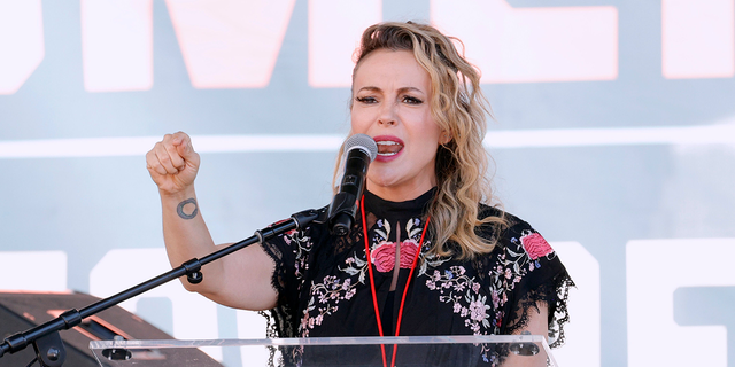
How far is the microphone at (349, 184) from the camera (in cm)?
543.1
